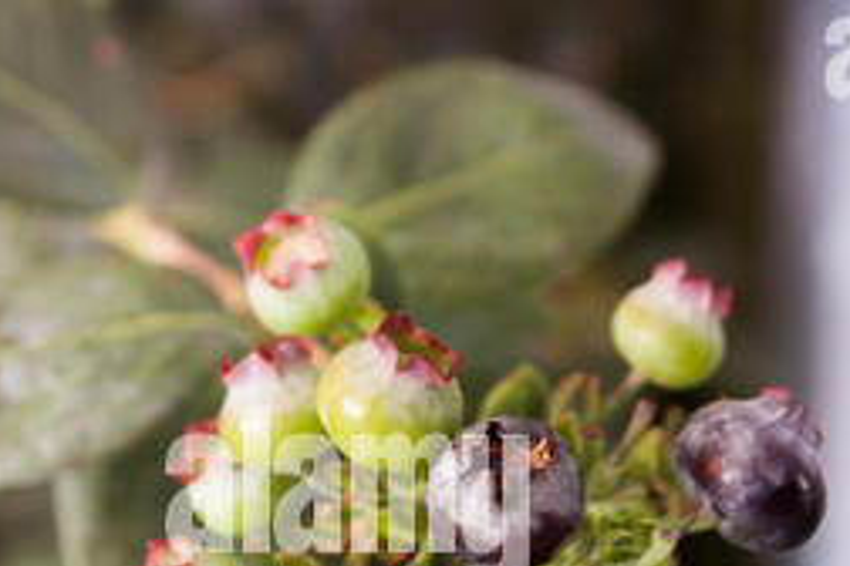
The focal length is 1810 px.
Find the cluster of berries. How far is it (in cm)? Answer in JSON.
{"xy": [484, 496], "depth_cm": 11.2}
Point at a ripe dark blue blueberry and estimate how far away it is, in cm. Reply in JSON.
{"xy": [753, 469], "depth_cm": 11.9}
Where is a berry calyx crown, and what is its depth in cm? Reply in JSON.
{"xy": [285, 247], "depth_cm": 12.1}
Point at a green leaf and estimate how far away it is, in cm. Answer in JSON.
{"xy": [28, 379], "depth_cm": 13.9}
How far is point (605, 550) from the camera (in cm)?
12.2
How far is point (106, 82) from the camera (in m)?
0.168
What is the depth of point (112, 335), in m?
0.142
